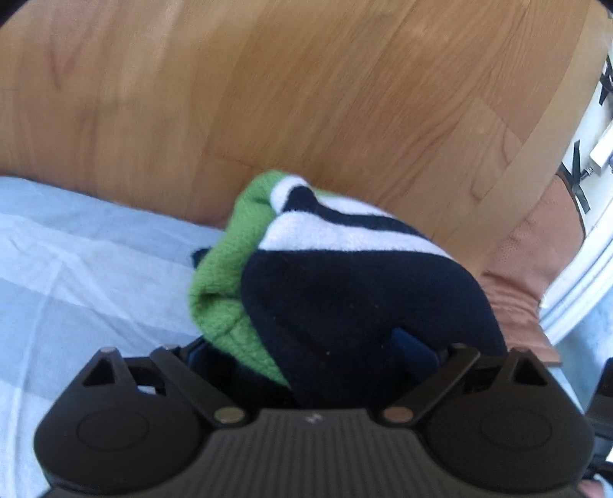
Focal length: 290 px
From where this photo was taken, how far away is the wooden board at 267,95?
0.173 m
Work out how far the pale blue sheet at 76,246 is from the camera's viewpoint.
0.149 m
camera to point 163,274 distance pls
0.175 m
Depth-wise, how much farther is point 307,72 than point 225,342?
0.058 m
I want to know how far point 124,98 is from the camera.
0.142 m
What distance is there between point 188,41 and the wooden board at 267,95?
0.070 m
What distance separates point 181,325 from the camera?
0.155 m
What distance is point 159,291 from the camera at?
0.164 m
